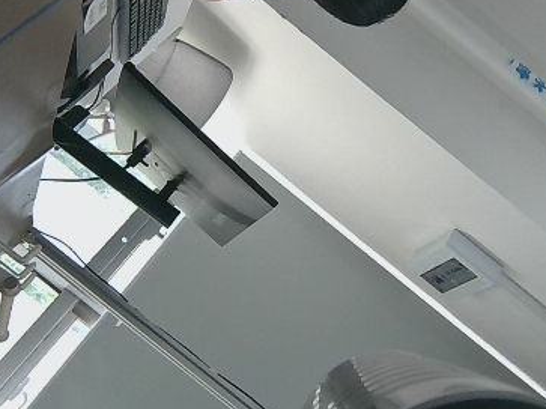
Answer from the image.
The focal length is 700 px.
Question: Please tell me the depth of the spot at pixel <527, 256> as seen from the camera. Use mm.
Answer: 2594 mm

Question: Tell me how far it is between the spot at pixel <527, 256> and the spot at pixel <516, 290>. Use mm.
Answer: 199 mm

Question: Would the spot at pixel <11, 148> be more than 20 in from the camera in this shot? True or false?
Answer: True

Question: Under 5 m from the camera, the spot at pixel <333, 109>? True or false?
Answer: True

